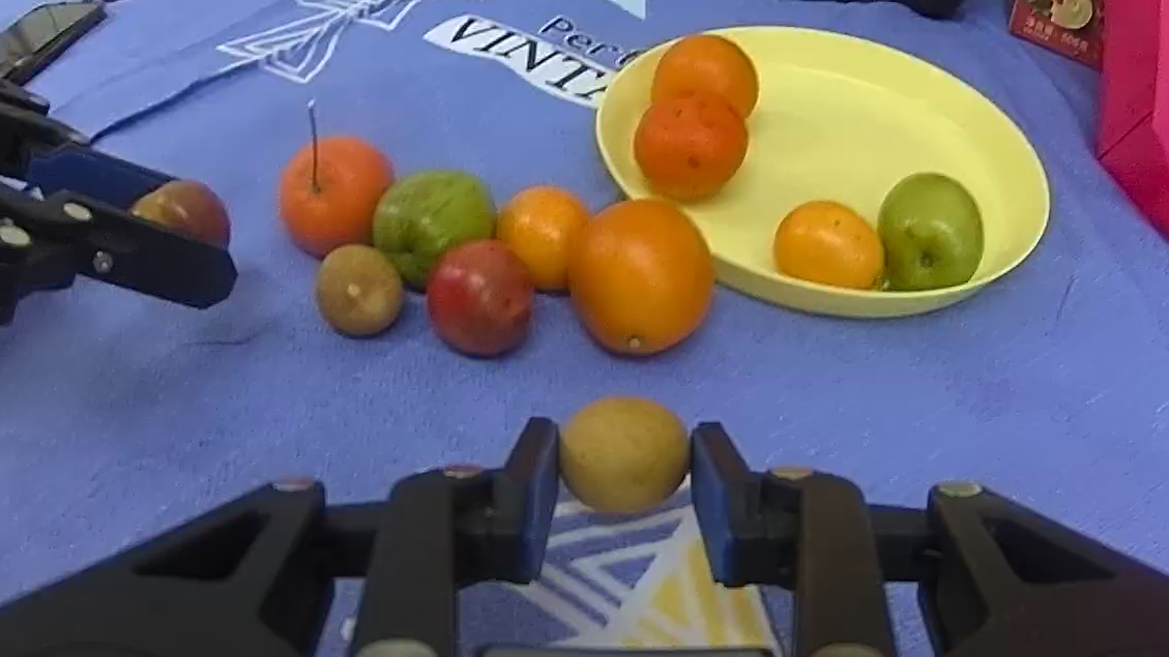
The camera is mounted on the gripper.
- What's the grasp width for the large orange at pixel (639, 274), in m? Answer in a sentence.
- The large orange at pixel (639, 274) measures 0.040 m across.
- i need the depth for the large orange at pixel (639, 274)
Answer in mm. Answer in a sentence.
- Relative to the camera, the large orange at pixel (639, 274) sits at a depth of 204 mm.
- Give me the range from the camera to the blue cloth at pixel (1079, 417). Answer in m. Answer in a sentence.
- The estimated depth of the blue cloth at pixel (1079, 417) from the camera is 0.205 m.
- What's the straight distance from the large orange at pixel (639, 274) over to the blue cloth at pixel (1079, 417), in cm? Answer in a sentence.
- The vector from the large orange at pixel (639, 274) to the blue cloth at pixel (1079, 417) has a length of 14.6 cm.
